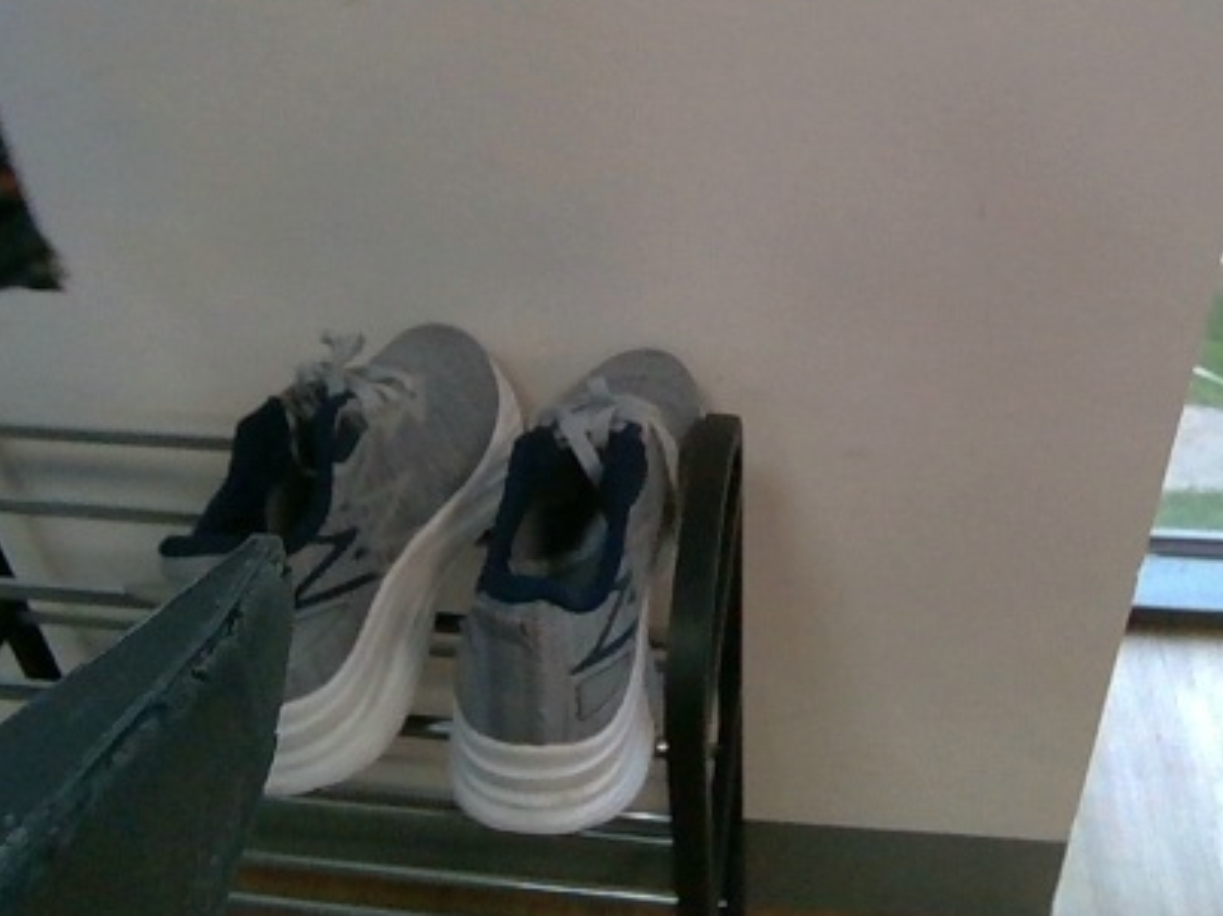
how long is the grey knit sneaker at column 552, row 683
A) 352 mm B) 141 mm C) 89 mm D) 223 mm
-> D
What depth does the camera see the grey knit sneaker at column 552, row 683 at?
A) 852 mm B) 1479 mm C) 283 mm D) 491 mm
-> D
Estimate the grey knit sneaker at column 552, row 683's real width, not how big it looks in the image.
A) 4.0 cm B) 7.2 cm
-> B
